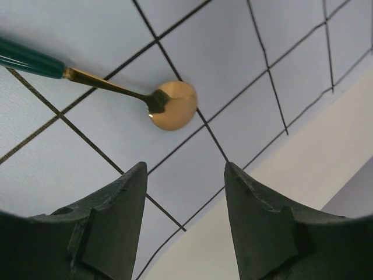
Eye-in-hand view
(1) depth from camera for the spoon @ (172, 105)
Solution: 0.179 m
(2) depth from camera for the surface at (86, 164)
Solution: 0.167 m
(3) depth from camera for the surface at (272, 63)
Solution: 0.217 m
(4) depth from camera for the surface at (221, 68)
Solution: 0.192 m
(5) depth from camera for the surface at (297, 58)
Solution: 0.232 m
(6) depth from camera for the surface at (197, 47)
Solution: 0.174 m
